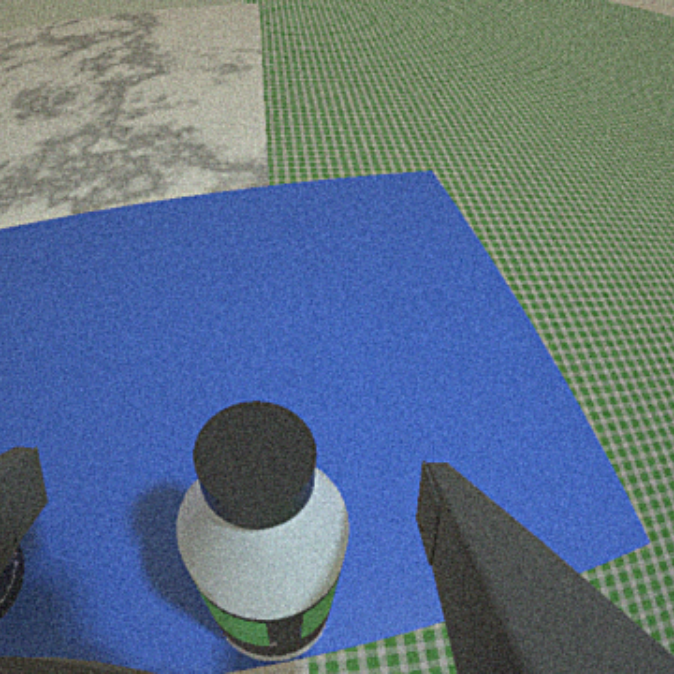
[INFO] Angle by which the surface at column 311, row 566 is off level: 66°
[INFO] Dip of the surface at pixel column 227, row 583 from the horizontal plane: 66°
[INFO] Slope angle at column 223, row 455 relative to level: 0°
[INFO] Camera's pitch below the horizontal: 49°
